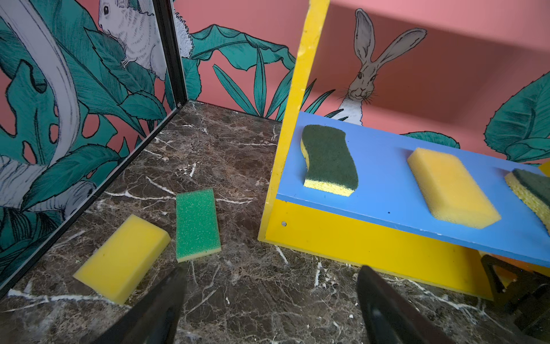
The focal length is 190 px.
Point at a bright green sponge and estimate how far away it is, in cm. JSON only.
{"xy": [196, 224], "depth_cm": 33.7}
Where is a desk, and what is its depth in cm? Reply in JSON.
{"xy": [252, 292], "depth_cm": 30.0}
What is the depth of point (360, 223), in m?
0.395
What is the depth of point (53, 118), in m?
0.315
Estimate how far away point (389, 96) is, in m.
0.535
